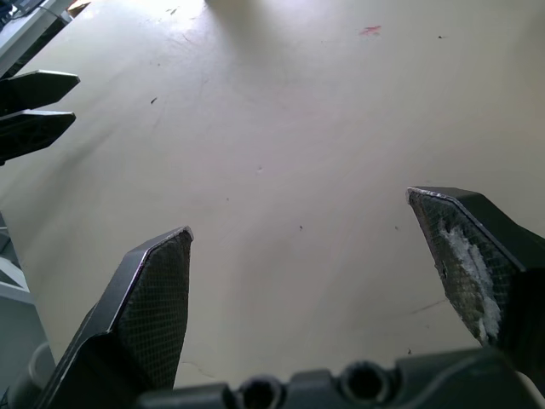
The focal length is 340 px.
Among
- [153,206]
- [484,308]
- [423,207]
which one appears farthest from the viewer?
[153,206]

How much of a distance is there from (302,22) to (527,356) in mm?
232

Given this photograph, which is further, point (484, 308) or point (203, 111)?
point (203, 111)

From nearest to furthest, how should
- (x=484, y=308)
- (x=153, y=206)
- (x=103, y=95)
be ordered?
(x=484, y=308)
(x=153, y=206)
(x=103, y=95)

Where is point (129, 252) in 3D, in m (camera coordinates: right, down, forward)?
(-0.031, 0.011, 0.076)

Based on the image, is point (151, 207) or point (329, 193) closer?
point (329, 193)

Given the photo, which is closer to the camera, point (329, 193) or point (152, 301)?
point (152, 301)

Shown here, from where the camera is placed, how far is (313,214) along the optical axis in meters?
0.144

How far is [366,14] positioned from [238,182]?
13.4 centimetres

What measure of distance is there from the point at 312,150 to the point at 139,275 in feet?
0.380

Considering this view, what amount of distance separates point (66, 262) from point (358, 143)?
7.32 inches

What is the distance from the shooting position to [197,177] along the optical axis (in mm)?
195

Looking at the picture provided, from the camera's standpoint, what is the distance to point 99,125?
0.282 meters

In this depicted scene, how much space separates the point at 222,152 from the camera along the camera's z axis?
0.197 m

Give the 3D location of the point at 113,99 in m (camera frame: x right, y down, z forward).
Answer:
(-0.137, -0.093, 0.296)

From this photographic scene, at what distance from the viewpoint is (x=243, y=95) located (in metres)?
0.217

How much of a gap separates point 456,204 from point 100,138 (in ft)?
0.881

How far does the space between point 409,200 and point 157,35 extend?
12.79 inches

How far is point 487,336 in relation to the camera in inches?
2.66

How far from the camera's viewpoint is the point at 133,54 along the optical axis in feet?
1.090

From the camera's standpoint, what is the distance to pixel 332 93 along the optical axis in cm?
18.1

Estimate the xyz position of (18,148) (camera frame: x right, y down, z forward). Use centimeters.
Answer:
(-18.8, -4.2, 25.0)

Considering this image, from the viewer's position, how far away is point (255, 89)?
0.214 meters
